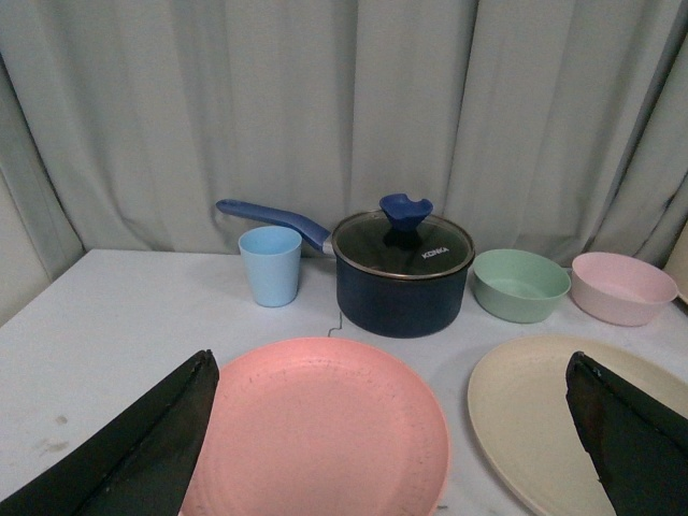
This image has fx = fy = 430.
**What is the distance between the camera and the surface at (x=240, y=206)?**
Around 22.7 in

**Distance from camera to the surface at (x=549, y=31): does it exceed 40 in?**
Nope

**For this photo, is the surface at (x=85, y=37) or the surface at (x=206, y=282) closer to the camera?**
The surface at (x=85, y=37)

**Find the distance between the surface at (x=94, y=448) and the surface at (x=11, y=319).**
Around 23.3 in

